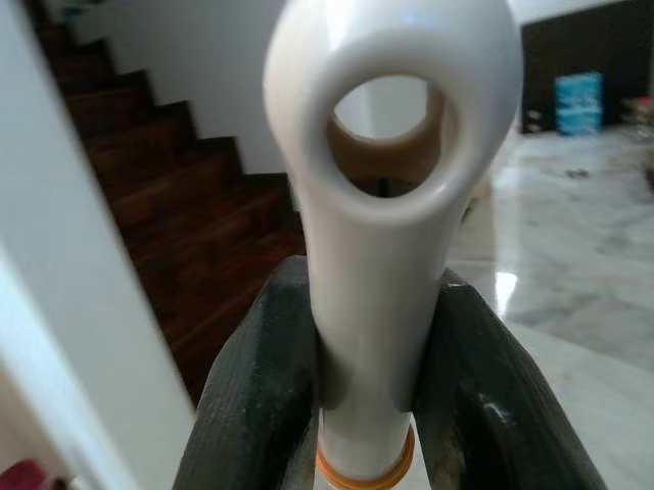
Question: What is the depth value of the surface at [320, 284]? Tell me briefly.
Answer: Maybe 2.5 in.

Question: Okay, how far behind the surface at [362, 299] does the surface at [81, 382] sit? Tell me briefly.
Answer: Depth difference is 21.9 in.

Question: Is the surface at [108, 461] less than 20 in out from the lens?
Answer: no

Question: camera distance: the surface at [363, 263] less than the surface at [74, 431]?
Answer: yes

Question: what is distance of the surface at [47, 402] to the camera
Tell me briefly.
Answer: About 31.0 in.

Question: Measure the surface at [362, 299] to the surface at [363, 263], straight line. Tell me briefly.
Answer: Roughly 0.3 in in a straight line.

